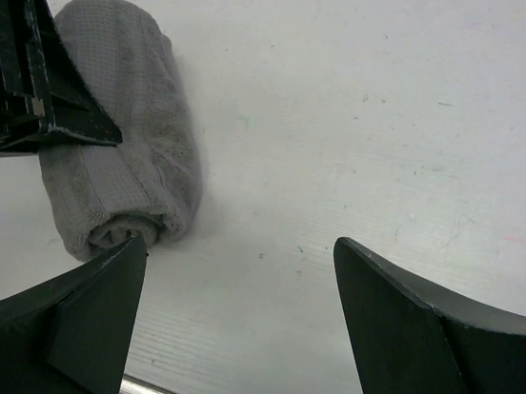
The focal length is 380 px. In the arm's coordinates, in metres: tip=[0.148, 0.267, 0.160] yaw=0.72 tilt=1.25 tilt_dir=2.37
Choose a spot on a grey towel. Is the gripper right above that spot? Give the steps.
Grey towel: pixel (111, 192)
Spot straight below the gripper: (281, 294)
Error right in the image: about -0.093 m
Error up in the image: about 0.052 m
Image right, in the arm's axes = (cos(yaw), sin(yaw)) = (cos(0.72), sin(0.72)) = (0.752, 0.659)
Image up, in the arm's axes = (-sin(yaw), cos(yaw)) = (-0.659, 0.752)
Move = error right * image right + error up * image up = -0.093 * (0.752, 0.659) + 0.052 * (-0.659, 0.752) = (-0.104, -0.022) m
New position = tip + move = (0.148, 0.267) + (-0.104, -0.022) = (0.044, 0.245) m
Distance to move = sqrt((-0.104)^2 + (-0.022)^2) = 0.106 m
Lined up (within 0.02 m)? 0.106 >= 0.02, so no
